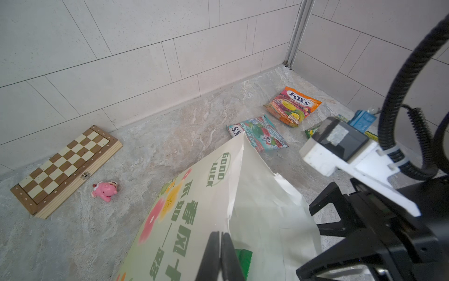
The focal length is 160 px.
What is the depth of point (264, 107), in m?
0.57
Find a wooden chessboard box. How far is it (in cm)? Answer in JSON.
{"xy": [44, 189], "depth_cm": 39.0}
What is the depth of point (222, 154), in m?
0.15
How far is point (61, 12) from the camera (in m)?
0.33
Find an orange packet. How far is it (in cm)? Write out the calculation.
Pixel: (292, 105)
Edge pixels: (281, 92), (305, 117)
Apparent size = √((305 - 281)² + (117 - 92)²) = 35 px
Actual size ≈ 12.2 cm
Depth = focal length · actual size / apparent size = 160 · 12.2 / 35 = 55.8 cm
